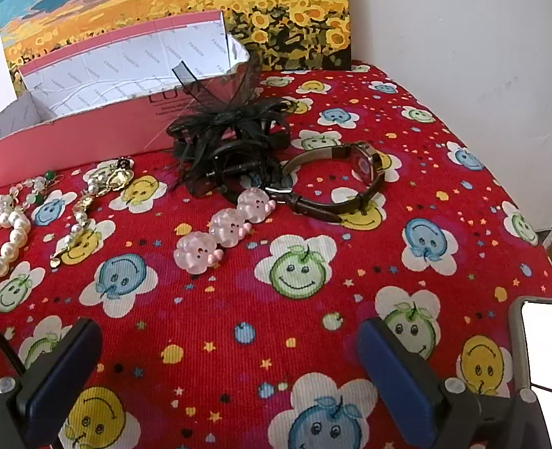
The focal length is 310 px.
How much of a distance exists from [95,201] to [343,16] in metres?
0.355

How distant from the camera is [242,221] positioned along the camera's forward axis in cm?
15.7

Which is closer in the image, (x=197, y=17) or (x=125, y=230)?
(x=125, y=230)

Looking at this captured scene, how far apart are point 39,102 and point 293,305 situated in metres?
0.412

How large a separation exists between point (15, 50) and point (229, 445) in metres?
0.523

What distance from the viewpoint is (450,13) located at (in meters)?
0.352

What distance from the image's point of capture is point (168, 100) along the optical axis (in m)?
0.193

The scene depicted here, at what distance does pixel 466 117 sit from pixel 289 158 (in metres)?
0.475

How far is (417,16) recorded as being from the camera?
360mm

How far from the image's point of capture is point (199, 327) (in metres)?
0.120

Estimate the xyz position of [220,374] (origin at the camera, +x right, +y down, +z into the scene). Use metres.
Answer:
(-0.019, 0.056, 0.105)

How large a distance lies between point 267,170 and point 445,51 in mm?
446

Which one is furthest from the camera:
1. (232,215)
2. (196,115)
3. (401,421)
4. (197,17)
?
(197,17)

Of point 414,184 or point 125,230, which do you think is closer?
point 125,230

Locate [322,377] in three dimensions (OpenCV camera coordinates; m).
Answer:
(0.019, 0.056, 0.104)

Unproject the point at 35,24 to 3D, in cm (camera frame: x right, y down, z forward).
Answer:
(-31.8, -28.6, 26.1)

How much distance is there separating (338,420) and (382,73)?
0.396 meters

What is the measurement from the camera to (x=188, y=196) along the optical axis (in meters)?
0.185

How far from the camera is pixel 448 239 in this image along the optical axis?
15.3 cm

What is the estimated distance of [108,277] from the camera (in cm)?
13.8

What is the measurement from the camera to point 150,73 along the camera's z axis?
0.320 metres

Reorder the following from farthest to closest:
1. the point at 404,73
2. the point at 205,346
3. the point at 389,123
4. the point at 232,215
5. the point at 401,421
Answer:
the point at 404,73 → the point at 389,123 → the point at 232,215 → the point at 205,346 → the point at 401,421

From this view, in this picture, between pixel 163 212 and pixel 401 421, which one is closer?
pixel 401 421
